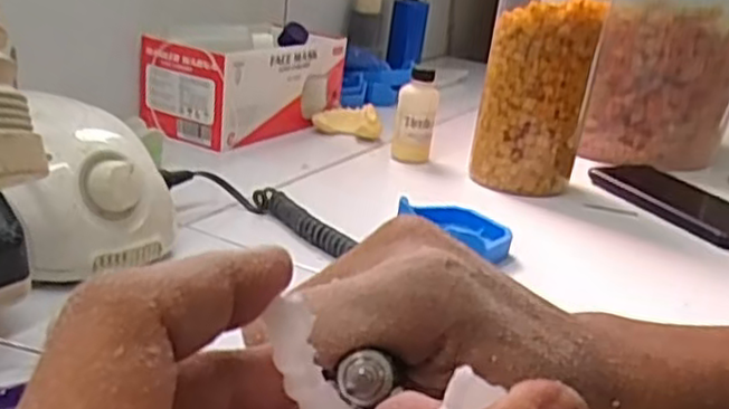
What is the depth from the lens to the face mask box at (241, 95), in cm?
77.0
